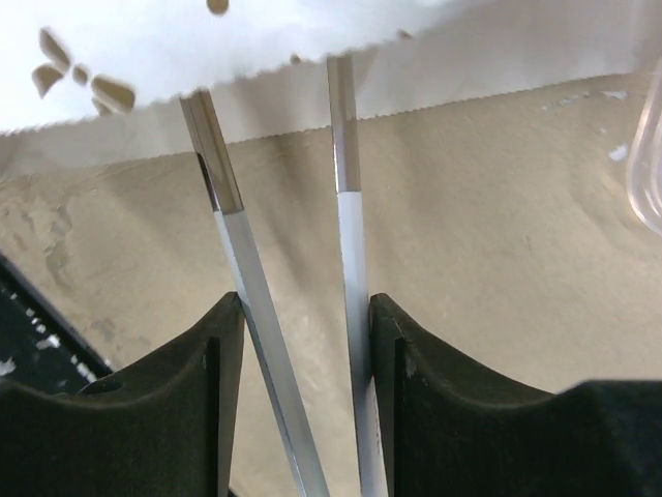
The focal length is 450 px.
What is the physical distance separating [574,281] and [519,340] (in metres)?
0.033

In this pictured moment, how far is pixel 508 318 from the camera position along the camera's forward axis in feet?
0.628

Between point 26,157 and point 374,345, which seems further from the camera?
point 26,157

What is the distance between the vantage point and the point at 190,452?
0.078m

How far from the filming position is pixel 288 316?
0.199 m

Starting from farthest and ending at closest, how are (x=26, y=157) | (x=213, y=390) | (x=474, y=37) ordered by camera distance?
(x=26, y=157) → (x=474, y=37) → (x=213, y=390)

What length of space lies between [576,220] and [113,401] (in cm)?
17.9

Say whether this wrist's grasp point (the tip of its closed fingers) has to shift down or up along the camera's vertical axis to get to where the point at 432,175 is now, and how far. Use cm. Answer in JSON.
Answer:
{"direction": "up", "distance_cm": 4.7}

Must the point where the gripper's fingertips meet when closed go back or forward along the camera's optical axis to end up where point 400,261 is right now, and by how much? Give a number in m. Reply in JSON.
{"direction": "forward", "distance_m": 0.040}

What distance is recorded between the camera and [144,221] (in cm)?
19.4

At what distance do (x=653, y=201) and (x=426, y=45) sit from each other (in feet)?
0.350

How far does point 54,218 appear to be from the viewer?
196 millimetres

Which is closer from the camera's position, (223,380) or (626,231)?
(223,380)

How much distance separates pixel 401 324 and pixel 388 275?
80 mm

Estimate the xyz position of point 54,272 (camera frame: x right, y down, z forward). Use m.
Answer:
(-0.130, 0.011, 0.202)

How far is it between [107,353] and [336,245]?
0.123 m

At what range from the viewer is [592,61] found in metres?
0.167

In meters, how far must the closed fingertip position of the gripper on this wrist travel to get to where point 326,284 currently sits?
0.045

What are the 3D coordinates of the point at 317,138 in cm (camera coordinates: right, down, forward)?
(-0.6, -4.4, 18.1)

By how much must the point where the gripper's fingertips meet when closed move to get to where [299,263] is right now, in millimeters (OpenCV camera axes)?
(-6, -11, 44)

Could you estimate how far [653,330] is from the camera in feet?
0.617

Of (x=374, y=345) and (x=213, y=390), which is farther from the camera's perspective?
(x=374, y=345)

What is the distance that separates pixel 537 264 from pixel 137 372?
0.526 feet

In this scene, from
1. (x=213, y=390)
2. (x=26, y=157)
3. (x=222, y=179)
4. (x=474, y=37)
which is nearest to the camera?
(x=213, y=390)

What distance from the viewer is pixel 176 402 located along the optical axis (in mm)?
70

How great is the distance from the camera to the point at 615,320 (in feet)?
0.618

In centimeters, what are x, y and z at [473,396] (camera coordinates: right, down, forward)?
(2.2, 2.2, 6.8)
